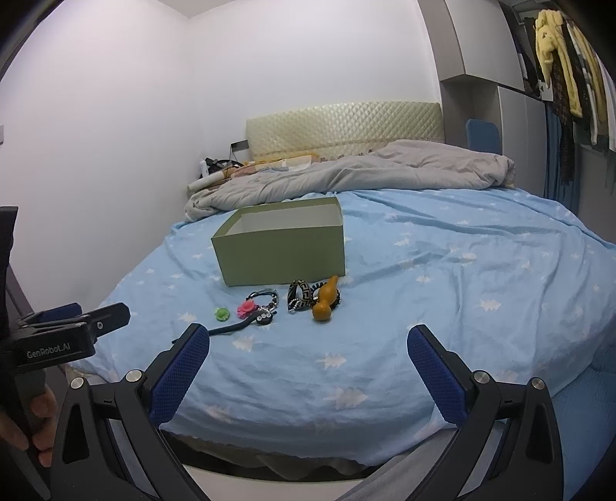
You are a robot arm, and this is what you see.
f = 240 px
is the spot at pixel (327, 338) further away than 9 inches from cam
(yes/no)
yes
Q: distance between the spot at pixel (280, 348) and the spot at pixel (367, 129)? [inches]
77.4
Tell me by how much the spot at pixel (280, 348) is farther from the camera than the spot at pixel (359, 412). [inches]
3.2
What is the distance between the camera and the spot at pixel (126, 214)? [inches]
41.0
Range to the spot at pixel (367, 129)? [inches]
68.8
